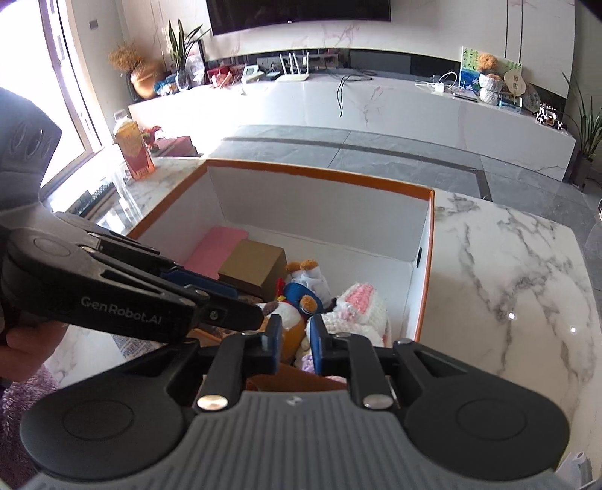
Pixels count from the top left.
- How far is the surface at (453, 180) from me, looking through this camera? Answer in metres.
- Approx. 1.098 m
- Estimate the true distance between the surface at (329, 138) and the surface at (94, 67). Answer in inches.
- Approx. 87.8 in
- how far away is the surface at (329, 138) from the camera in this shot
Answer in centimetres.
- Approx. 144.6 cm
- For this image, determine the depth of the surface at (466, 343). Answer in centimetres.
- Approx. 25.4 cm
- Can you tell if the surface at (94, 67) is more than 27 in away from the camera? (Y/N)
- Y
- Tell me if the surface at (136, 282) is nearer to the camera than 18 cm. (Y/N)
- Y
